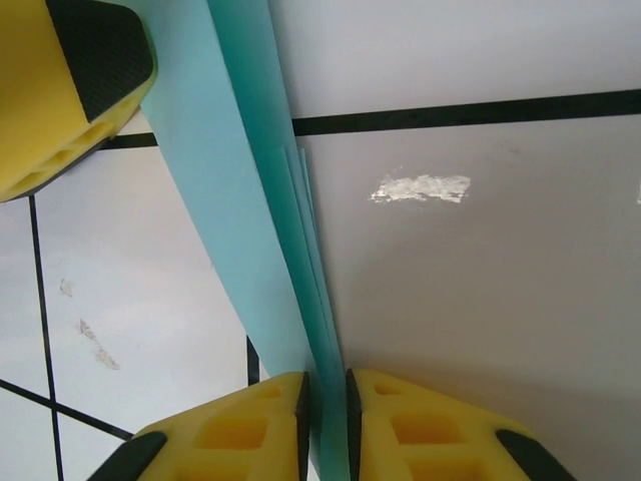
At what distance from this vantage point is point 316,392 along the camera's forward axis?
0.302 ft

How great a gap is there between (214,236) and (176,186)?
2.1 centimetres

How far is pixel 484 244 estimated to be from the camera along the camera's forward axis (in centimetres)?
7.7

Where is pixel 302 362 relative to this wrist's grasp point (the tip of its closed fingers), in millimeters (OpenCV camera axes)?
(-6, -7, 0)

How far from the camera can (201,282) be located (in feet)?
0.37

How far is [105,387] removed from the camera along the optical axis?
0.460ft

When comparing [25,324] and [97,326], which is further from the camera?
[25,324]

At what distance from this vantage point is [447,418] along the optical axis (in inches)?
2.69

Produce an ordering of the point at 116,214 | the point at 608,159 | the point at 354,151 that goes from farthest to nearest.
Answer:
the point at 116,214 → the point at 354,151 → the point at 608,159

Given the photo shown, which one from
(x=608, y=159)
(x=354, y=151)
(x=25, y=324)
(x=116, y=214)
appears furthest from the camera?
(x=25, y=324)

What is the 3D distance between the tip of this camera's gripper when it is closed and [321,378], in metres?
0.004

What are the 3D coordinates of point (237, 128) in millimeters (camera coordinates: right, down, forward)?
(-19, -26, 89)

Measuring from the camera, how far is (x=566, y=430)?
7.5cm

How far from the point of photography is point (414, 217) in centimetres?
8.3

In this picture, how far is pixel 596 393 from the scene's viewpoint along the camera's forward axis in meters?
0.07

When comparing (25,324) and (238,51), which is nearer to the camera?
(238,51)

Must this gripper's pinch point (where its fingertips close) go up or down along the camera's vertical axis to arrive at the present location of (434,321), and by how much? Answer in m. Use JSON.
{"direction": "up", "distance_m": 0.018}

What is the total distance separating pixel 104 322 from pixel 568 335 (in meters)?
0.14

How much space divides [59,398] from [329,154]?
0.15 metres

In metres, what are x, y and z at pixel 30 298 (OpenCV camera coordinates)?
(-0.115, 0.021, 0.155)

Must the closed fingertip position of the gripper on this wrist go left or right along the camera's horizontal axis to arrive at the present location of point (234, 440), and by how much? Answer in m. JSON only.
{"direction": "left", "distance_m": 0.018}

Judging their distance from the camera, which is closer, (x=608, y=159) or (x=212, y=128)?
(x=608, y=159)

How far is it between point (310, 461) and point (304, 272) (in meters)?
0.05

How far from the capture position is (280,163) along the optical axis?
89 mm

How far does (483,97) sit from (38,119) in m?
0.10

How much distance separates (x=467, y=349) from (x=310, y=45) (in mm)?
74

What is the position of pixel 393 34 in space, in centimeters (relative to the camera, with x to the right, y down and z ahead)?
(1.5, -4.3, 8.0)
